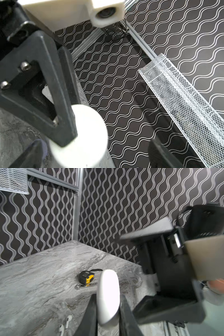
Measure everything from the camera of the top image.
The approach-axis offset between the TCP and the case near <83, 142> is 0.8 centimeters.
